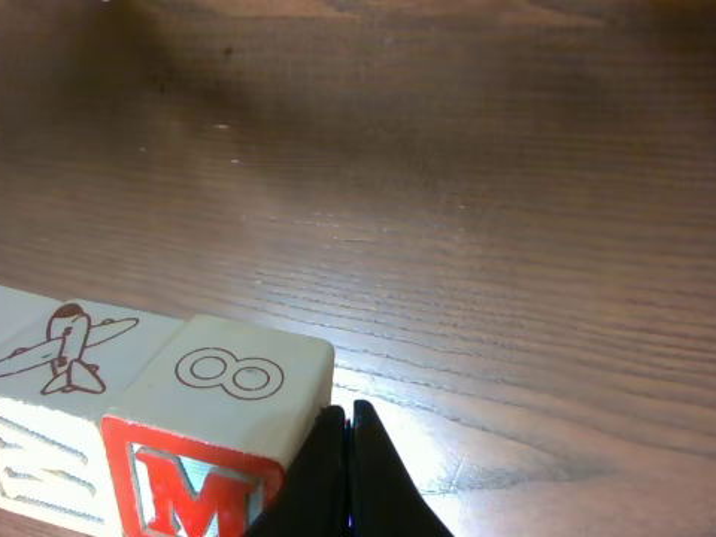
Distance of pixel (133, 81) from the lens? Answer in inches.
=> about 8.9 in
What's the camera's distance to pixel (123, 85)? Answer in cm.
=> about 22.8 cm
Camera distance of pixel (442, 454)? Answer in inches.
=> about 8.5 in
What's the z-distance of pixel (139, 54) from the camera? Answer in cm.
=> about 22.5 cm
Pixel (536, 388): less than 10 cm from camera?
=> no
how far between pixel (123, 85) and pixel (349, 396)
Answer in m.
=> about 0.184 m
